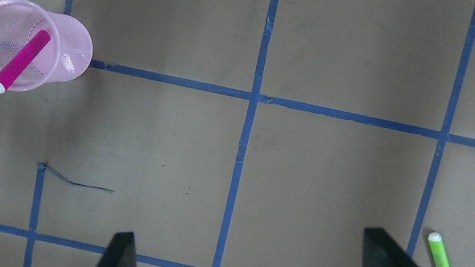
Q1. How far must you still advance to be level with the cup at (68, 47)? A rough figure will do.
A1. About 0.23 meters.

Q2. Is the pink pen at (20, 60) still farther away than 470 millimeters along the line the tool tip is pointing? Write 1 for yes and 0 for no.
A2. 0

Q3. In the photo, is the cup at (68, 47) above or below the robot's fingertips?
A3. The cup at (68, 47) appears above the robot's fingertips in the photo.

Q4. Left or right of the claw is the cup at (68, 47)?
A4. Left!

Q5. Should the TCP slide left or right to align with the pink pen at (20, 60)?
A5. From what I can see, left.

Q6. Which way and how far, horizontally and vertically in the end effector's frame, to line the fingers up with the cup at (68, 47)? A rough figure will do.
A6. Shift 0.17 meters to the left and 0.09 meters up.

